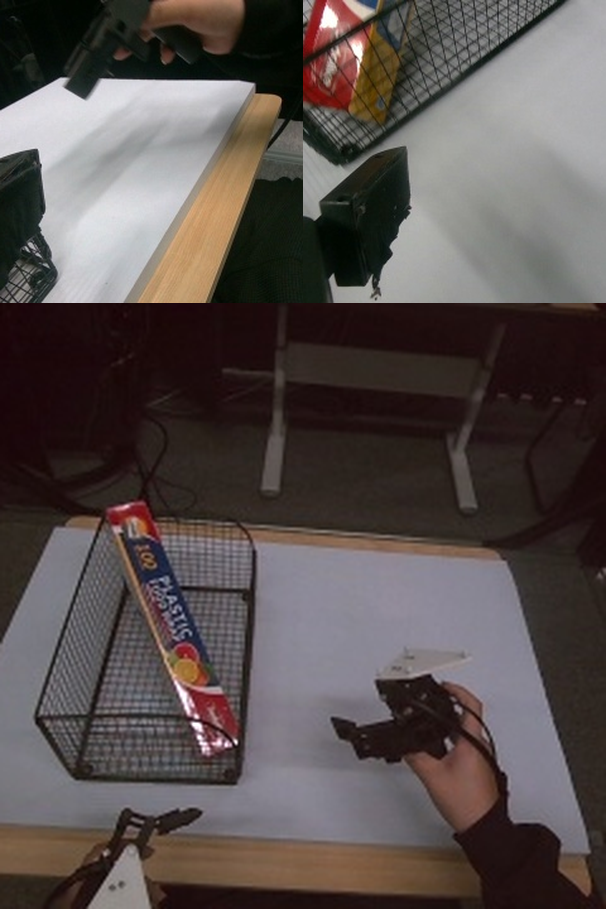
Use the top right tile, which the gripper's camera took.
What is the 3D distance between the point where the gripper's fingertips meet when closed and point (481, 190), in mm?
109

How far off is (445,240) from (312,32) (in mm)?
183

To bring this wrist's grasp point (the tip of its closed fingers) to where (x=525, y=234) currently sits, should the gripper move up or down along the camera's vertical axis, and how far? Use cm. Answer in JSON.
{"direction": "down", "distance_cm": 5.4}

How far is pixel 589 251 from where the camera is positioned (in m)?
0.182

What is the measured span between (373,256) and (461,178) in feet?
0.505

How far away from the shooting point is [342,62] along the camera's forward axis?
0.689 feet

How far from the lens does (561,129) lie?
0.760 ft

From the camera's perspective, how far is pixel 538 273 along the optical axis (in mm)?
182

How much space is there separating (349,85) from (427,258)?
0.139 metres

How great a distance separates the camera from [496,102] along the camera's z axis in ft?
0.836

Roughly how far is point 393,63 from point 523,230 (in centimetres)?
17.0

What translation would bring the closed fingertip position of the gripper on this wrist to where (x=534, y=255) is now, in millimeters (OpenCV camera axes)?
(35, 67, 77)

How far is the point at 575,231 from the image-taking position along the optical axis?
0.625 feet

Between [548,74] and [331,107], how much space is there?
195 millimetres

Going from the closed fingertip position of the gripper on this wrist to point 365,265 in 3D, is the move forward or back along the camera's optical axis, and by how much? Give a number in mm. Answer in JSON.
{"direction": "back", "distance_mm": 41}

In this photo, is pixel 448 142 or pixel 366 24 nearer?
pixel 366 24

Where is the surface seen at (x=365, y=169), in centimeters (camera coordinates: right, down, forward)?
(-2.5, 0.5, 8.2)

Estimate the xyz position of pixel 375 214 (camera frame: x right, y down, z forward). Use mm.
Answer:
(-20, 16, 75)

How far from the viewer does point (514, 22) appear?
0.985 ft

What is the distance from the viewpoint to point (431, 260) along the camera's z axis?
19.8cm

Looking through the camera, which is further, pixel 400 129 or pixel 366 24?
pixel 400 129

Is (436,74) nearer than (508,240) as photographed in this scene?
No

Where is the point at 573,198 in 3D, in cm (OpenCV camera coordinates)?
(9.2, 3.6, 20.2)

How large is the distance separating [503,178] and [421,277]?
0.094 meters

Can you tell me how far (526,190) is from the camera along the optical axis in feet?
0.693
